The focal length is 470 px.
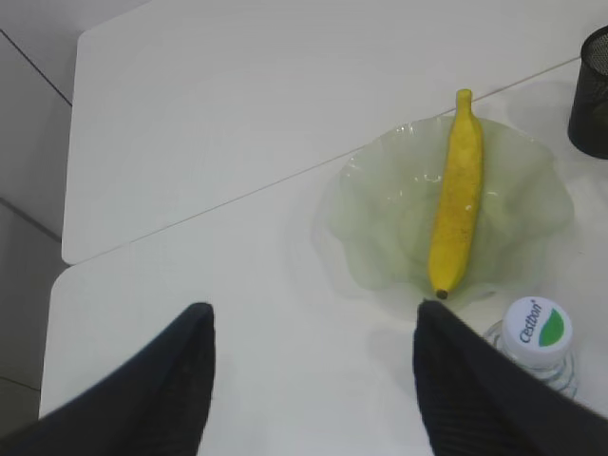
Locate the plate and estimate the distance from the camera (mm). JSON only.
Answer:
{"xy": [380, 218], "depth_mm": 502}

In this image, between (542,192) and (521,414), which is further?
(542,192)

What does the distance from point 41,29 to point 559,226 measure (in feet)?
3.290

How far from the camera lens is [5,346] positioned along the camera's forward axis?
1146mm

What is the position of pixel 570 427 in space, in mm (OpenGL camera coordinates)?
(38, -31, -67)

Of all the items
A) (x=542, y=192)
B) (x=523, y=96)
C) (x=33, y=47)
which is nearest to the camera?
(x=542, y=192)

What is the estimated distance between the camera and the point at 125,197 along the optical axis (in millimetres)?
655

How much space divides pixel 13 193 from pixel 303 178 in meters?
1.007

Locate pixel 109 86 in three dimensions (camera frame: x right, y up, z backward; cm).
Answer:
(-34.3, 22.2, -83.0)

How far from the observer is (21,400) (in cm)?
115.1

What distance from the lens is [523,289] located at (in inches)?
16.80

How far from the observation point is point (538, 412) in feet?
0.234

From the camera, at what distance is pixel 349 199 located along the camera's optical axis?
1.605ft

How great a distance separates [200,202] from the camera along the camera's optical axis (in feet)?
1.990

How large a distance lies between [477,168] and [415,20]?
32.4 cm

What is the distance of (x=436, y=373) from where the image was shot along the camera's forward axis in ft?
0.332

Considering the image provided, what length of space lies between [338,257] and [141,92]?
49.5cm

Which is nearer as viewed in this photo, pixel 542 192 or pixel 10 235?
pixel 542 192
